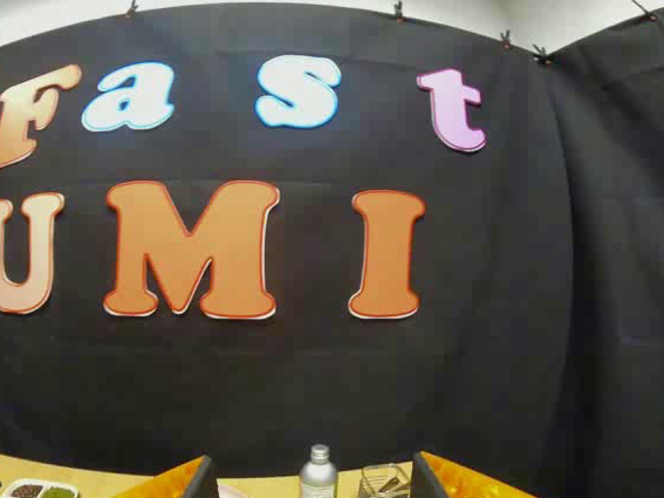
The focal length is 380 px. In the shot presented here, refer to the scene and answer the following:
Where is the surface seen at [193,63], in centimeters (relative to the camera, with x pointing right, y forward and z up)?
(-35.0, 86.6, 58.0)

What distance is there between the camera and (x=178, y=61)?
33.89 inches

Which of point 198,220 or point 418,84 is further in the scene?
point 418,84

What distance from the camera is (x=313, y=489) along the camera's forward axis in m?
0.470

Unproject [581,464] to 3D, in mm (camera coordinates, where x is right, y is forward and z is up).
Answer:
(668, 686, -601)

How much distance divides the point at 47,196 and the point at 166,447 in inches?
30.13

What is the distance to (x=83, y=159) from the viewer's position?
0.788m

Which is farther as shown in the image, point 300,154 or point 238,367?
point 300,154

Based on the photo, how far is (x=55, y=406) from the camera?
703mm

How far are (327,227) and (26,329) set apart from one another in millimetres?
806

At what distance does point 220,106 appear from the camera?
0.858 m

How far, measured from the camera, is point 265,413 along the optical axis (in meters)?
0.763

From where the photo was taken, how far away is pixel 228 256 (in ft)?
2.643

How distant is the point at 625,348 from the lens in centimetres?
70.8

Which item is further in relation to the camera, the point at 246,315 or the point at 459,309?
the point at 459,309

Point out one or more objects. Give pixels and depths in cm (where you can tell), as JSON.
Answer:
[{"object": "clear glass holder", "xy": [383, 495]}, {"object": "small bottle", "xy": [317, 489], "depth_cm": 46.9}]

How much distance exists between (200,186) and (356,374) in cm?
59.6

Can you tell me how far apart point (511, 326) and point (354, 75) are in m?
0.834
